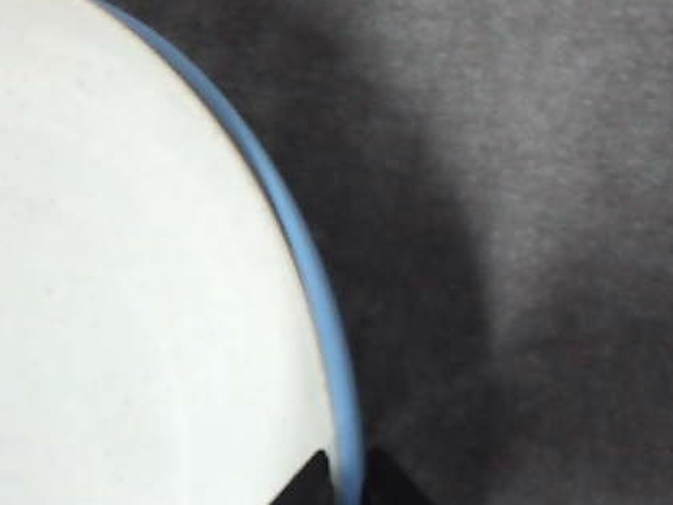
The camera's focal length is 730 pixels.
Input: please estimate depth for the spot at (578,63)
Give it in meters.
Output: 0.14
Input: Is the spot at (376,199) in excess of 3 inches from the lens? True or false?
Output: true
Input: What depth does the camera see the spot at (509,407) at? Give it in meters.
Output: 0.13
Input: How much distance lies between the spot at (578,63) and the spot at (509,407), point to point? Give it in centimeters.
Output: 7
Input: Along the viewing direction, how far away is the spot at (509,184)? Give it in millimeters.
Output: 139
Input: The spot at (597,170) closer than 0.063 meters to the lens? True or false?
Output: false
